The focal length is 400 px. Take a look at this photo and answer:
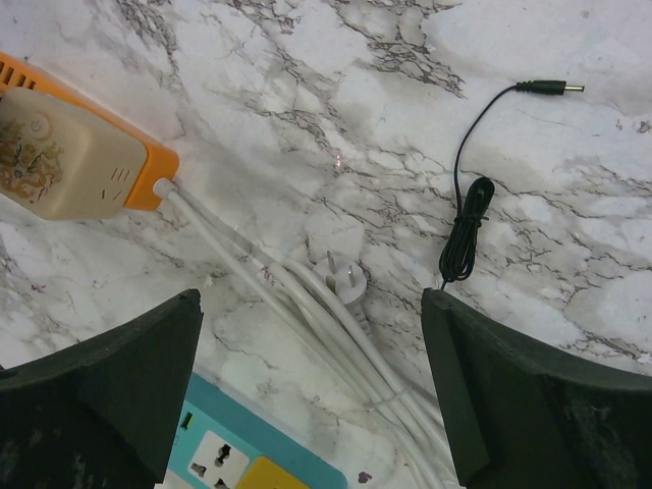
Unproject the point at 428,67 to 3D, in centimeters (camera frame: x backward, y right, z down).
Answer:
(-25.2, 6.3, -11.4)

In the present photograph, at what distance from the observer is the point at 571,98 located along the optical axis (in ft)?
0.77

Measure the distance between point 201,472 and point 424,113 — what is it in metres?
0.27

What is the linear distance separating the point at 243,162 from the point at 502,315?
0.20 metres

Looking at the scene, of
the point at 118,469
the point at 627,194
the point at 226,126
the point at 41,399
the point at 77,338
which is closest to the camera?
the point at 41,399

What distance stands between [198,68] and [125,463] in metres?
0.27

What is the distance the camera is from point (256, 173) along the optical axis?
0.914ft

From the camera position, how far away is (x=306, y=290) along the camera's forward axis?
0.23m

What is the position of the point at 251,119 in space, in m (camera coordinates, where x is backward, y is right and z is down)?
(-0.279, -0.055, -0.089)

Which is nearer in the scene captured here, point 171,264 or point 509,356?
point 509,356

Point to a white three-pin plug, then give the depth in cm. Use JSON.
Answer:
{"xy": [343, 279], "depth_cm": 24.4}

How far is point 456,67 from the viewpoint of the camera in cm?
24.9

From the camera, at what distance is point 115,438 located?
0.09 metres

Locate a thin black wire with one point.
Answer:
(464, 219)

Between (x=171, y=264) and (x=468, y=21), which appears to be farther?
(x=171, y=264)

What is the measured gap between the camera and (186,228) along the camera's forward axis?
0.956ft

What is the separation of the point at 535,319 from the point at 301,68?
0.22 metres

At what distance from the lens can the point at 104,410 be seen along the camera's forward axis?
0.273 ft

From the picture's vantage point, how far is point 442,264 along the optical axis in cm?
23.5
